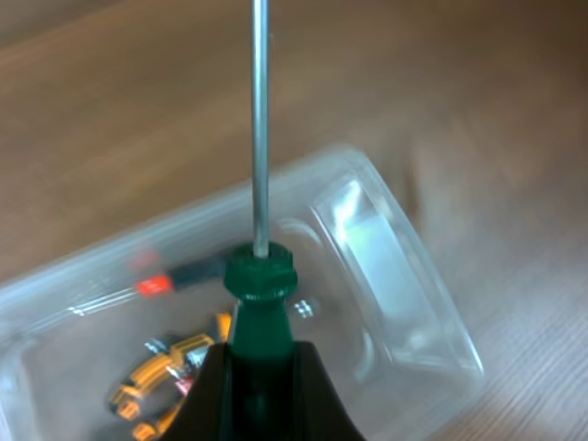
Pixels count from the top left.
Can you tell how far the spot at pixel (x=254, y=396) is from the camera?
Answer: Approx. 8.2 centimetres
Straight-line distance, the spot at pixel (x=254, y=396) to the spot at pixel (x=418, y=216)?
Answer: Approx. 34.0 centimetres
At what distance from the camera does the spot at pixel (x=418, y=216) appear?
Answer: Approx. 39.4 centimetres
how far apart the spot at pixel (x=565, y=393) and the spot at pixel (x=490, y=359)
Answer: Approx. 8.1 centimetres
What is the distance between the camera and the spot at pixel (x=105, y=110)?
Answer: Approx. 34.3 centimetres
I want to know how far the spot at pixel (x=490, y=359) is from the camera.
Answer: Approx. 37.4 centimetres
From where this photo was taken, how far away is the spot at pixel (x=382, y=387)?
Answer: Approx. 34.1 centimetres
